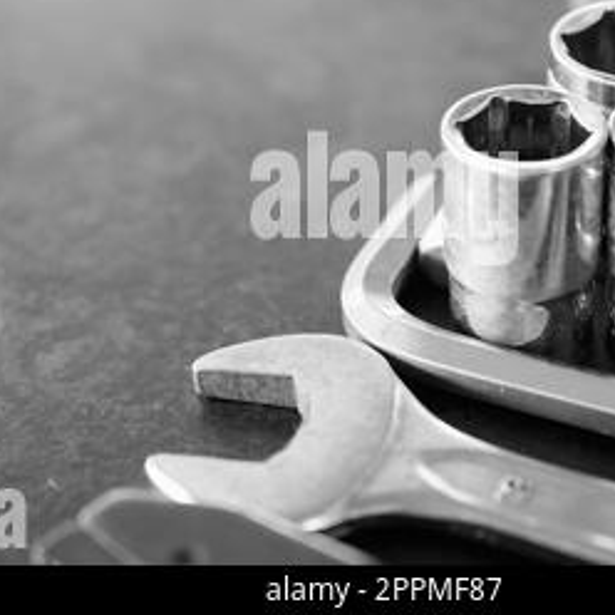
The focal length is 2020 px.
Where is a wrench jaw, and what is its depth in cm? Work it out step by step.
Position in the image: (316, 447)
Edges: (164, 494), (393, 375)
Size in the image = sqrt((393 - 164)**2 + (494 - 375)**2) = 258 px
True size ~ 3.8 cm
Depth = focal length * true size / size in the image = 2020 * 3.8 / 258 = 29.8 cm
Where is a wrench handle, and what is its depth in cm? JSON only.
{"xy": [584, 512], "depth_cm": 28.1}
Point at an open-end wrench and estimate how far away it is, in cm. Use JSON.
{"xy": [430, 469], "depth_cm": 28.9}
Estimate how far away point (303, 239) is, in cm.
35.1
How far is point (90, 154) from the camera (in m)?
0.377
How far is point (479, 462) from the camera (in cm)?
28.8
